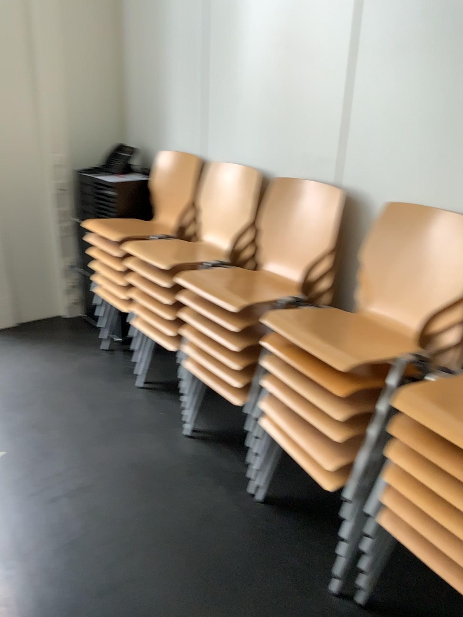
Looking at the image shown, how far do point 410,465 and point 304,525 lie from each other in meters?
0.80

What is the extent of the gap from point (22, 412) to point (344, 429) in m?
1.73

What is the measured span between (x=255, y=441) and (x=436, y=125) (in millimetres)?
1351

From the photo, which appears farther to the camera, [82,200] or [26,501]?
[82,200]

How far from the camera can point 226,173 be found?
2539 millimetres

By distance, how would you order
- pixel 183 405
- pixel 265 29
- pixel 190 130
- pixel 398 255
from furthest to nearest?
pixel 190 130
pixel 183 405
pixel 265 29
pixel 398 255

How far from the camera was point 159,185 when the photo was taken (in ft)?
9.71

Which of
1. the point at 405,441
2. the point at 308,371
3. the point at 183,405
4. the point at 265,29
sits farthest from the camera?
the point at 183,405

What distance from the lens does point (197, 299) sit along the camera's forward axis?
82.7 inches

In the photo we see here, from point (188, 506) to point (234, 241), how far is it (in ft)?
3.97

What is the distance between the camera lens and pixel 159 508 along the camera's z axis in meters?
2.05

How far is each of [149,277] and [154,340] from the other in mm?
319

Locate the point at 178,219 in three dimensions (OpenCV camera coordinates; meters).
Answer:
(-0.29, -0.45, 2.81)

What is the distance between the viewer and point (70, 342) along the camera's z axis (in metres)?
3.36

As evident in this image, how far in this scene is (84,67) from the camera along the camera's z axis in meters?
3.26

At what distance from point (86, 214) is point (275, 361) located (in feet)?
6.64

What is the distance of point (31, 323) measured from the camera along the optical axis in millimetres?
3621

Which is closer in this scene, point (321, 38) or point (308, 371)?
point (308, 371)

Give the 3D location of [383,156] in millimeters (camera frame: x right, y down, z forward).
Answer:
(564, -535, 1894)

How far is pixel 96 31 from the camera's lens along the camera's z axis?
10.6 ft

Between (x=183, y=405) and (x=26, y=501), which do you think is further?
(x=183, y=405)

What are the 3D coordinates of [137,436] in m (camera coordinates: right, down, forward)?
(-0.45, 0.65, 2.48)

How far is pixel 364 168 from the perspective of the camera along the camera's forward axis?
77.9 inches
